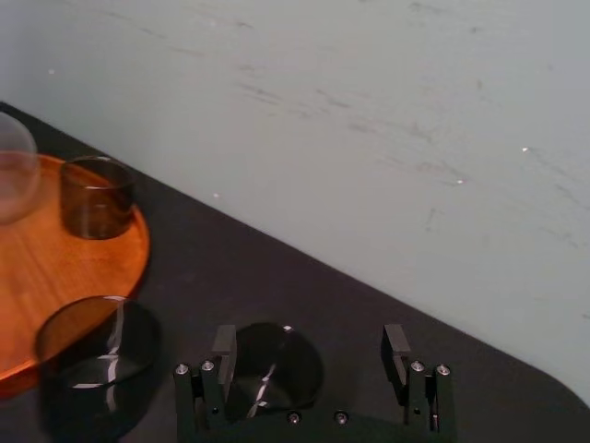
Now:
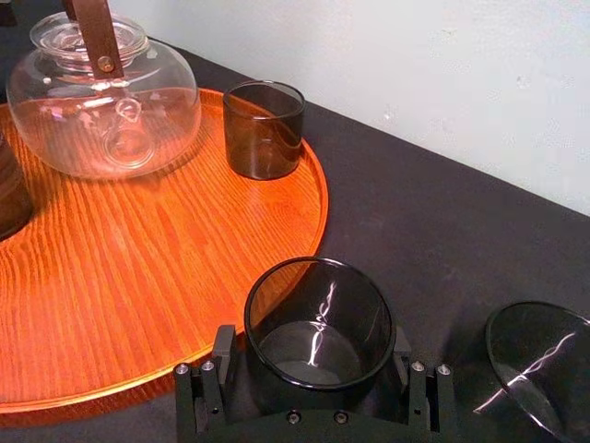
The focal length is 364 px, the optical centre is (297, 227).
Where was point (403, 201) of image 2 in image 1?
[215, 262]
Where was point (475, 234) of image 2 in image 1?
[266, 288]
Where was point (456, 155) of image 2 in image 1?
[266, 229]
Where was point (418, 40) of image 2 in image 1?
[236, 142]
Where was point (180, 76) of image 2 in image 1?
[19, 143]
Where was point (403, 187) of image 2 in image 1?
[217, 251]
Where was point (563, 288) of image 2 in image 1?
[320, 325]
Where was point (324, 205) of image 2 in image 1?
[143, 261]
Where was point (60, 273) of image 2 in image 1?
out of view
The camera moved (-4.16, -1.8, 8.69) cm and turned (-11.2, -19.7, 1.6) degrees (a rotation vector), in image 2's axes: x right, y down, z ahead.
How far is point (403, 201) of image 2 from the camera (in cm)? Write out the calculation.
Same point in image 1: (215, 262)
Lens distortion: small
Corrected for the turn = (215, 262) rotated by (11.2, 19.7, -1.6) degrees = (342, 190)
Parallax in x = 342 - 403 = -61 px
Pixels from centre = 342 - 297 = 45 px
Depth = (focal length * move right - pixels from centre * move ahead) / parallax = (364 * (-4.16) - 45 * 8.69) / (-61) = (-1514.24 - 391.05) / (-61) = -1905.29 / (-61) = 31.2 cm
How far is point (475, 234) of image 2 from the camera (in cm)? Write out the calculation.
Same point in image 1: (266, 288)
Lens distortion: small
Corrected for the turn = (266, 288) rotated by (11.2, 19.7, -1.6) degrees = (394, 215)
Parallax in x = 394 - 475 = -81 px
Pixels from centre = 394 - 297 = 97 px
Depth = (focal length * move right - pixels from centre * move ahead) / parallax = (364 * (-4.16) - 97 * 8.69) / (-81) = (-1514.24 - 842.93) / (-81) = -2357.17 / (-81) = 29.1 cm
